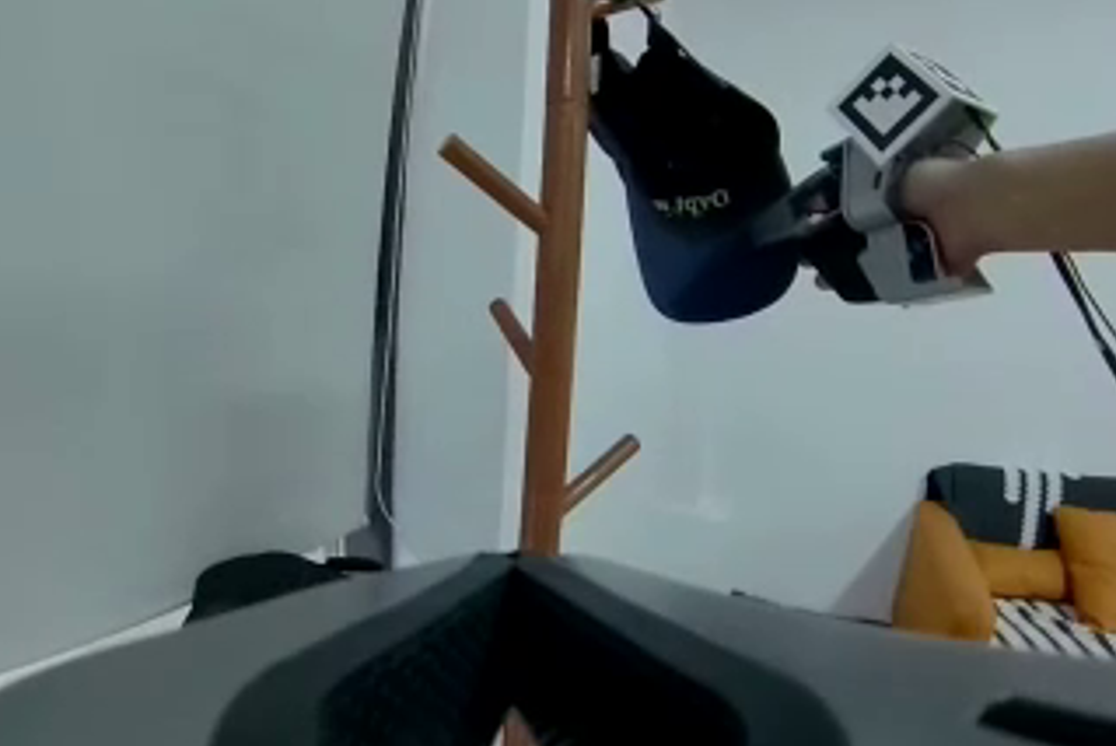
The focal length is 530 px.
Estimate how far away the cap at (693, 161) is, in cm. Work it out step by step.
True size ≈ 13.5 cm
Edge pixels: (625, 184), (778, 133)
Size in the image = √((778 - 625)² + (184 - 133)²) = 161 px
Distance = focal length · true size / size in the image = 530 · 13.5 / 161 = 44.4 cm
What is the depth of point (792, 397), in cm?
142.3
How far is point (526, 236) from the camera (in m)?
0.811
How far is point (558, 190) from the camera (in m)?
0.368
